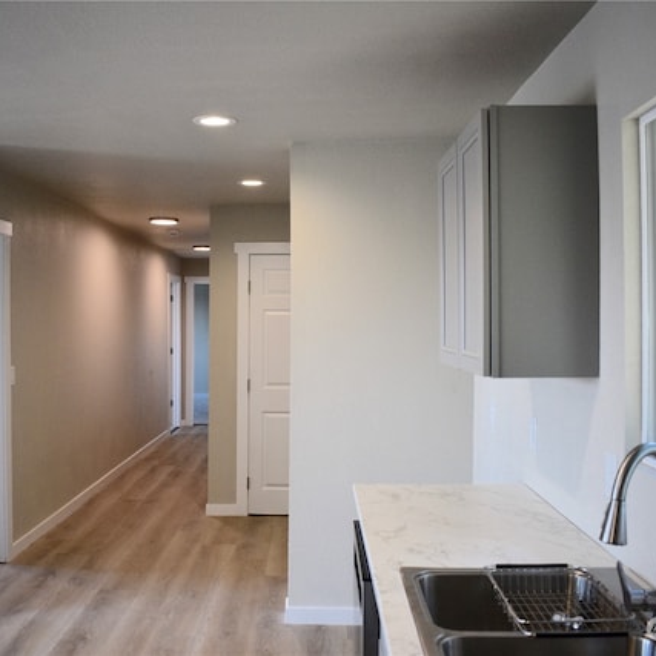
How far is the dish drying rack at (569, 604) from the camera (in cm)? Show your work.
Endpoints: (487, 570), (633, 623)
Real span ≈ 35.5 cm
Span in pixels = √((633 − 487)² + (623 − 570)²) = 155 px
Focal length ≈ 680 px
Depth = focal length × real span / span in pixels = 680 × 35.5 / 155 = 155.7 cm
